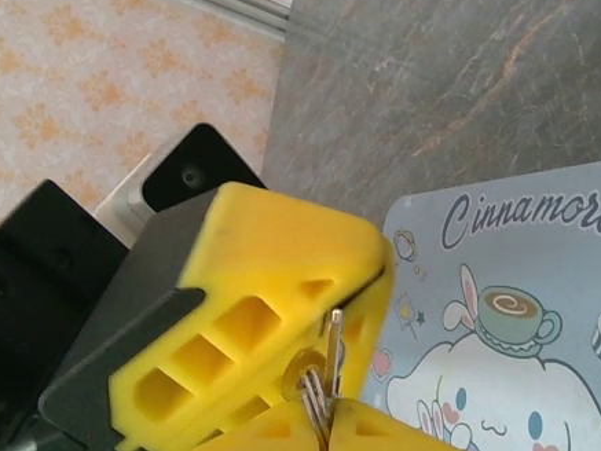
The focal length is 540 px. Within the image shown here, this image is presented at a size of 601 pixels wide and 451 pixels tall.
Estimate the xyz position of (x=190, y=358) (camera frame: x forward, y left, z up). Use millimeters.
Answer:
(105, 21, -26)

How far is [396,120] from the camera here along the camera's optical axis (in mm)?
428

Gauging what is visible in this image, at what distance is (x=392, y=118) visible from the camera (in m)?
0.435

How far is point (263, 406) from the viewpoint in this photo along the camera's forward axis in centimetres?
11.3

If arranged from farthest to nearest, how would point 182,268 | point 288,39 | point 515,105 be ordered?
point 288,39 > point 515,105 > point 182,268

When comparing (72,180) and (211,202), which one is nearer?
(211,202)

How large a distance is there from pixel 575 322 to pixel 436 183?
213mm

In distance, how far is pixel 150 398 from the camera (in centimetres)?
10.8

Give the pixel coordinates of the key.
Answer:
(332,349)

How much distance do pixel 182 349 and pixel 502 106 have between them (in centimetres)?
27.4

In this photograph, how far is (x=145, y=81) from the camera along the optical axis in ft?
2.477

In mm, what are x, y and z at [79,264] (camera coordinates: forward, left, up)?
(146, 59, -10)

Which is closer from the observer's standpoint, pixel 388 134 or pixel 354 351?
pixel 354 351

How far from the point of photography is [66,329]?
14.0 centimetres

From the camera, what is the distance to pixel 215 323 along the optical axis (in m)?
0.101

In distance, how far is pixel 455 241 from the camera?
0.213m

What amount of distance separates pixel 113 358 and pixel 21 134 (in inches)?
26.67

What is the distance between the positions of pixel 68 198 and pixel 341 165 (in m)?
0.368
